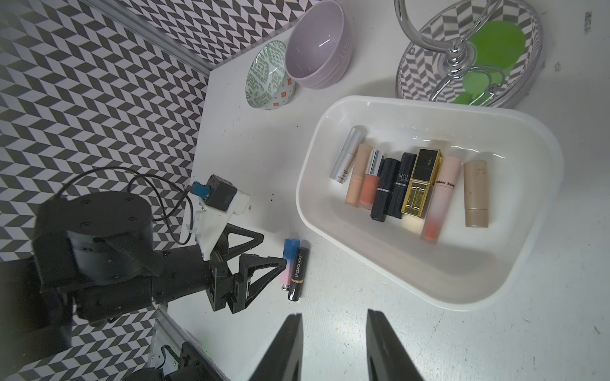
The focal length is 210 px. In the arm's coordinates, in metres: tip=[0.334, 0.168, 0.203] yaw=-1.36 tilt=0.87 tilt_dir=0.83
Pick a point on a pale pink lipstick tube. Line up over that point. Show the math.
Pale pink lipstick tube: pixel (452, 163)
Going straight down, the gripper lands at: (404, 284)
Error right in the picture ~ 0.047 m
Error up in the picture ~ 0.115 m
Picture right, in the arm's axes = (cos(yaw), sin(yaw)) = (cos(-1.36), sin(-1.36)) = (0.209, -0.978)
Picture up, in the arm's axes = (-sin(yaw), cos(yaw)) = (0.978, 0.209)
Move = error right * picture right + error up * picture up = 0.047 * (0.209, -0.978) + 0.115 * (0.978, 0.209) = (0.122, -0.022) m
New position = tip + move = (0.334, 0.168) + (0.122, -0.022) = (0.456, 0.146) m
Distance to move = sqrt(0.122**2 + (-0.022)**2) = 0.124 m
Lined up to begin with (within 0.02 m)? 0.124 >= 0.02, so no
